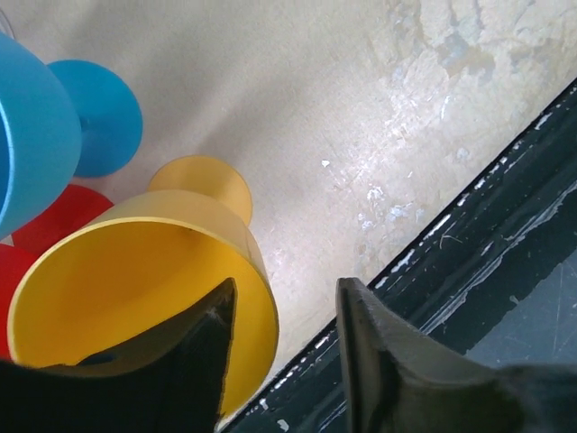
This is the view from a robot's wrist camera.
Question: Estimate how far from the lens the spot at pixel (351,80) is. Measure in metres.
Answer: 0.273 meters

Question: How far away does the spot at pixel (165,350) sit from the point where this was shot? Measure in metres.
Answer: 0.081 meters

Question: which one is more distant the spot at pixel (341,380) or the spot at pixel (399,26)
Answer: the spot at pixel (341,380)

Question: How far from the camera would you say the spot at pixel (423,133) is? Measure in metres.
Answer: 0.287 meters

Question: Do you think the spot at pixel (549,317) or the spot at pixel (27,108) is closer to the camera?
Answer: the spot at pixel (27,108)

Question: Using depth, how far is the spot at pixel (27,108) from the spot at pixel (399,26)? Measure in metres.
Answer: 0.236 meters

